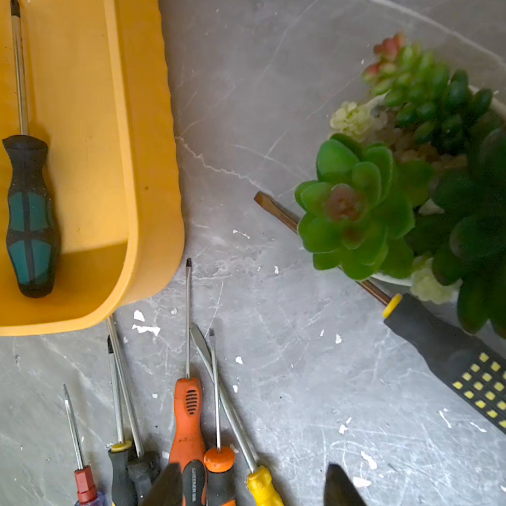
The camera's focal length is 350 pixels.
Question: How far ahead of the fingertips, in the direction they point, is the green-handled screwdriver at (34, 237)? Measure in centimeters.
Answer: approximately 17.7 cm

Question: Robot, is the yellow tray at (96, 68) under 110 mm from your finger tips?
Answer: no

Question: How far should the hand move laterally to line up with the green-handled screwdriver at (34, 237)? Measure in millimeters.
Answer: 151 mm to the left

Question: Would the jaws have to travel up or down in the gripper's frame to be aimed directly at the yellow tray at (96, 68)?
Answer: up

